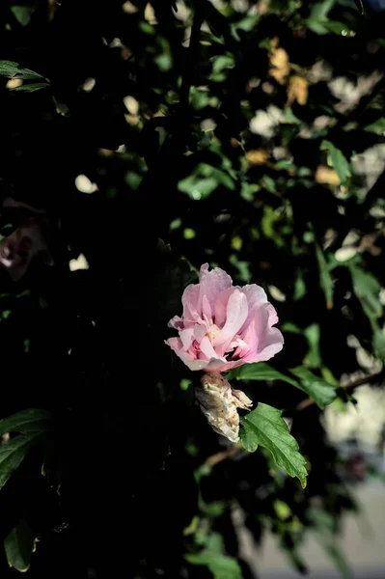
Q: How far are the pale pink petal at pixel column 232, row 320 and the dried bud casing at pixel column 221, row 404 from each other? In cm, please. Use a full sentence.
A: The dried bud casing at pixel column 221, row 404 lies at a distance from the pale pink petal at pixel column 232, row 320 of about 4.5 centimeters.
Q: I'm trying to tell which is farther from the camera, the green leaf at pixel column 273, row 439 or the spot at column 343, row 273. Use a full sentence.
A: Comparing the green leaf at pixel column 273, row 439 with the spot at column 343, row 273, the object at greater depth is the spot at column 343, row 273.
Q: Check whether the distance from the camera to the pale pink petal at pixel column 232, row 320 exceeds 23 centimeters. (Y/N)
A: Y
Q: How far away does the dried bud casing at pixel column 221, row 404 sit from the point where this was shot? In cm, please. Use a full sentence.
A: The distance from the camera to the dried bud casing at pixel column 221, row 404 is 52.2 centimeters.
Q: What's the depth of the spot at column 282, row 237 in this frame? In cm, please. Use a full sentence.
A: Seen from the camera, the spot at column 282, row 237 lies at a depth of 79.3 centimeters.
